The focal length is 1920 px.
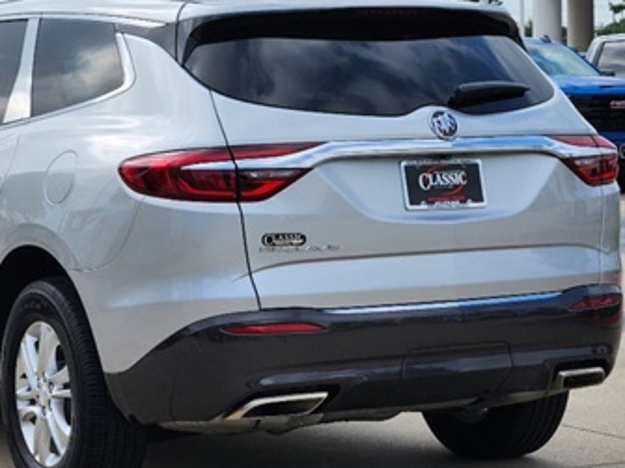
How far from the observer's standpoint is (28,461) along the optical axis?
21.8 ft

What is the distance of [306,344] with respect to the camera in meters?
5.95

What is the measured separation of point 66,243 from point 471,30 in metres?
1.60

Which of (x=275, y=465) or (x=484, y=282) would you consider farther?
(x=275, y=465)

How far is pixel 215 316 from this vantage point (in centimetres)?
594

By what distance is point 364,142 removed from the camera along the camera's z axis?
20.1 ft

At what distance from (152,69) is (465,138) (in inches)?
41.7

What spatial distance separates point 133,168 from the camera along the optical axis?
6061 millimetres

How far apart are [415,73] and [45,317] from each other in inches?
58.7

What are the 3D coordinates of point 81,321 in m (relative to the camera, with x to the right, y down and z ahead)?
(-0.76, 0.29, 6.30)

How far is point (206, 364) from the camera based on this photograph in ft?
19.5

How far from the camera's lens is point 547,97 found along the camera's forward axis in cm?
670

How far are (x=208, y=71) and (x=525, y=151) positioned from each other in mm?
1103

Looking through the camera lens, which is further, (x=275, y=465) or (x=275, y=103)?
(x=275, y=465)

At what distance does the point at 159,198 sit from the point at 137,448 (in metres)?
0.92

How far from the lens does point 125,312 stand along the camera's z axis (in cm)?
608

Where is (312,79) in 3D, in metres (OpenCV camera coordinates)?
(0.00, -0.50, 6.24)

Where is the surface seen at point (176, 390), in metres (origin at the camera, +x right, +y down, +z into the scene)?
(-0.43, 0.49, 6.02)

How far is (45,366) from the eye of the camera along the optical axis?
6543mm

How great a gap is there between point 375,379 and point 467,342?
1.13 ft
